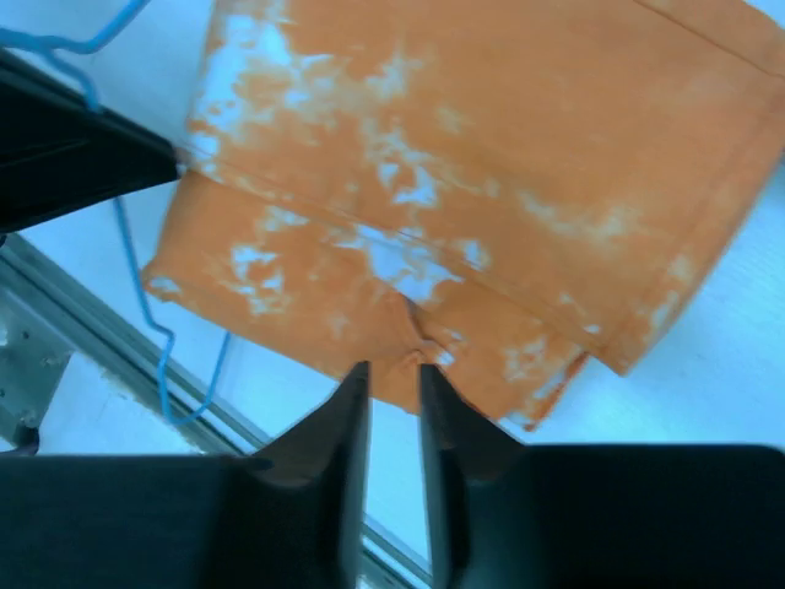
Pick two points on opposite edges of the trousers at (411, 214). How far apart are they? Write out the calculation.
Real size: about 27.2 cm
Opposite edges: (167, 214), (746, 214)
Size in the image = 746 - 167 = 579 px
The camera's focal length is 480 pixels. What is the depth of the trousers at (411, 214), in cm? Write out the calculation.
Distance = focal length * real size / size in the image = 480 * 27.2 / 579 = 22.5 cm
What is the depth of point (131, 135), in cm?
20.1
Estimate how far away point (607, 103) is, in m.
0.207
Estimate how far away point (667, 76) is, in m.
0.202
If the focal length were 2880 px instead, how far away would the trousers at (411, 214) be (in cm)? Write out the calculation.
Distance = focal length * real size / size in the image = 2880 * 27.2 / 579 = 135.3 cm
